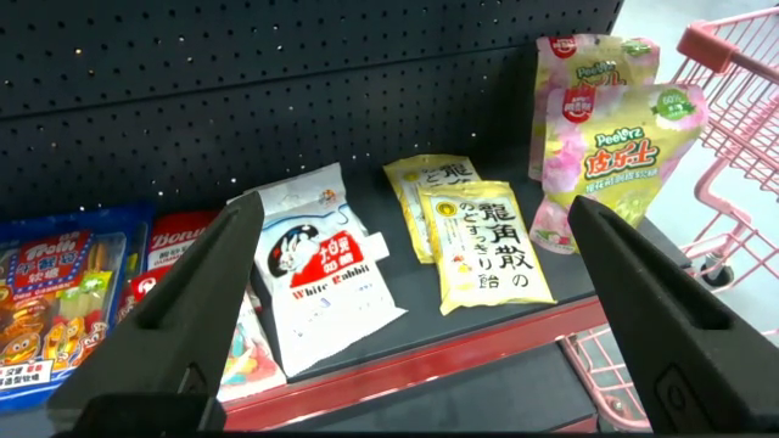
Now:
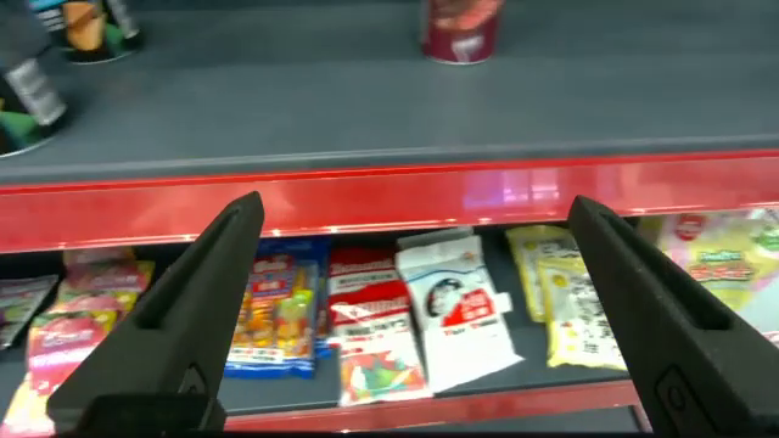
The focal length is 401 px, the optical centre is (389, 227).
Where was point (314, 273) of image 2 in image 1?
[121, 249]
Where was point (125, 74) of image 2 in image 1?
out of view
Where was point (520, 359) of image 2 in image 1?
[402, 312]
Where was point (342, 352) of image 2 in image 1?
hidden
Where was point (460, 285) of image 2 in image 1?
[317, 231]
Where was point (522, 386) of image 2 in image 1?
[409, 345]
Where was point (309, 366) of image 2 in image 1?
hidden
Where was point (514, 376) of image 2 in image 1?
[398, 335]
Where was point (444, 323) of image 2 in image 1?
[295, 281]
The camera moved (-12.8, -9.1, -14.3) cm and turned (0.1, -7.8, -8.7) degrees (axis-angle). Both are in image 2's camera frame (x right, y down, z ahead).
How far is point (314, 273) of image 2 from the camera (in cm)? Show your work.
Match in image 1: (121, 249)
Lens distortion: small
Without the rotation = (121, 249) rotated by (-0.1, 7.8, 8.7) degrees = (193, 214)
Disparity in x = 193 - 314 = -121 px
Pixels from centre = 193 - 389 = -196 px
Depth = (focal length · move right - pixels from centre · move ahead) / disparity = (401 · (-12.8) - (-196) · (-14.3)) / (-121) = (-5132.8 - 2802.8) / (-121) = -7935.6 / (-121) = 65.6 cm
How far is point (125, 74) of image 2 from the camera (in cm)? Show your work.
Match in image 1: out of view, so can't triangulate
Depth by eye ≈ 32.6 cm
